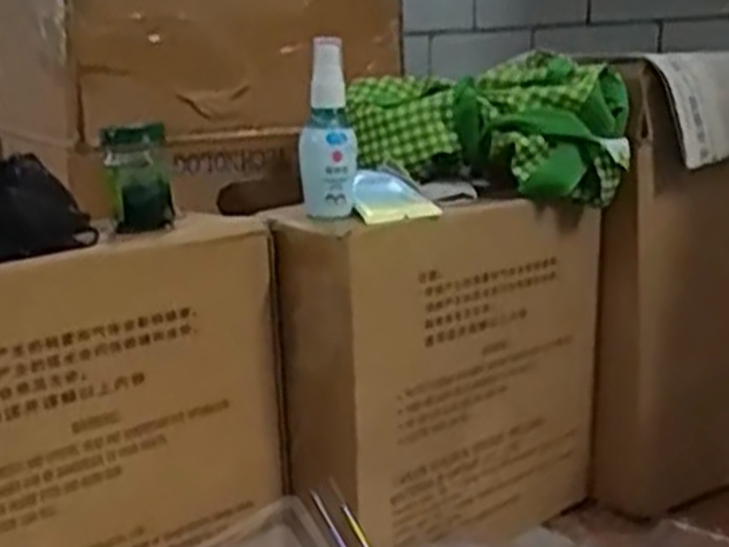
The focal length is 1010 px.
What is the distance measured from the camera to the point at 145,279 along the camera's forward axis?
624 mm

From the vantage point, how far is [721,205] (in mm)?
877

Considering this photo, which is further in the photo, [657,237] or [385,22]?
[385,22]

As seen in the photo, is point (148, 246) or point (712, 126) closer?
point (148, 246)

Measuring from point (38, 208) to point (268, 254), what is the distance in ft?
0.52

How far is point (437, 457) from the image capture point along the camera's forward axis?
0.73 m

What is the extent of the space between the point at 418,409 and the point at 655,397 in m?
0.25

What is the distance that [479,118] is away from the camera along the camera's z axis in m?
0.77

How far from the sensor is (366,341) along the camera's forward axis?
670 millimetres

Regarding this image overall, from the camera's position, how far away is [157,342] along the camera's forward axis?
637mm

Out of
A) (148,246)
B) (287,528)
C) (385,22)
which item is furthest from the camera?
(385,22)

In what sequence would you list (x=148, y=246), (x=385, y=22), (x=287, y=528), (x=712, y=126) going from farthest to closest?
(x=385, y=22)
(x=712, y=126)
(x=287, y=528)
(x=148, y=246)

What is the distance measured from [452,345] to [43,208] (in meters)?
0.30

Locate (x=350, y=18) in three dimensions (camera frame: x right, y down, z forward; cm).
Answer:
(-1.3, -23.2, 91.6)

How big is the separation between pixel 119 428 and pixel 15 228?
140 millimetres

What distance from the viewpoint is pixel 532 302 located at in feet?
2.58

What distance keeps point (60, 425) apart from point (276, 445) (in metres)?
0.16

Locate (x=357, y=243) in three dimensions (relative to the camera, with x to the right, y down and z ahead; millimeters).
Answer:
(-5, -20, 661)

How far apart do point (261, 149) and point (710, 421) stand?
475 millimetres

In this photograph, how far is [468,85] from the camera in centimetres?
79.3

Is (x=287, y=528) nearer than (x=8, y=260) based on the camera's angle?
No

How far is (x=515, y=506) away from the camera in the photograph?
2.646 feet

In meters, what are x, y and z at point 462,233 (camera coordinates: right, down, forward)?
(0.070, -0.028, 0.715)
